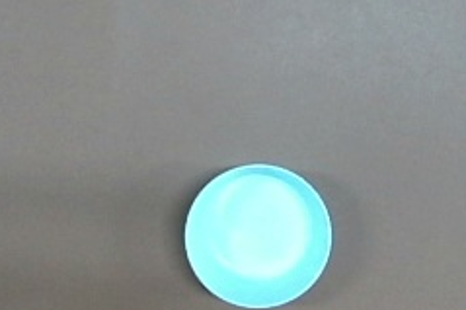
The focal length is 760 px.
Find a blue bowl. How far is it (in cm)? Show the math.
Pixel: (258, 236)
Edge pixels: (184, 236), (332, 236)
Size in pixels = 332 − 184 = 148 px
Real size ≈ 12.4 cm
Depth = focal length × real size / size in pixels = 760 × 12.4 / 148 = 63.7 cm
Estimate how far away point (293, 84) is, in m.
0.64
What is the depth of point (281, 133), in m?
0.65
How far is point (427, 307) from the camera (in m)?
0.67
